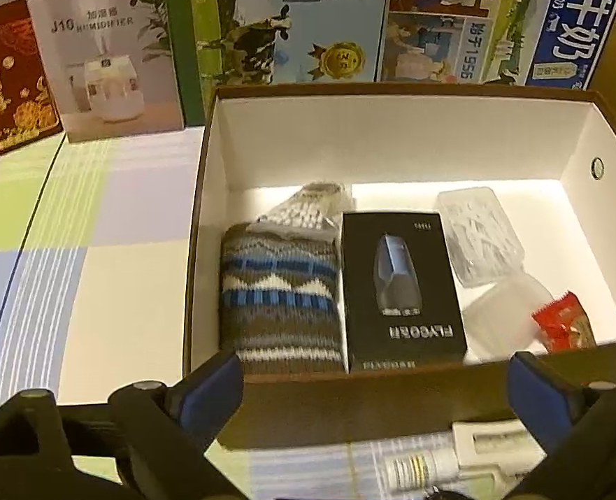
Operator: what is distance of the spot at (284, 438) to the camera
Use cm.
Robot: 32.3 cm
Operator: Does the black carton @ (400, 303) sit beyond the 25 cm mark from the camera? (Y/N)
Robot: Y
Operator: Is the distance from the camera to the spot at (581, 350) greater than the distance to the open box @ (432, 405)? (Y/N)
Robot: N
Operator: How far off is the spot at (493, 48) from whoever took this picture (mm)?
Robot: 532 mm
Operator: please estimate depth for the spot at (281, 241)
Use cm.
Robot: 41.4 cm
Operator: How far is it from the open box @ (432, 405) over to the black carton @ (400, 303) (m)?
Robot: 0.087 m
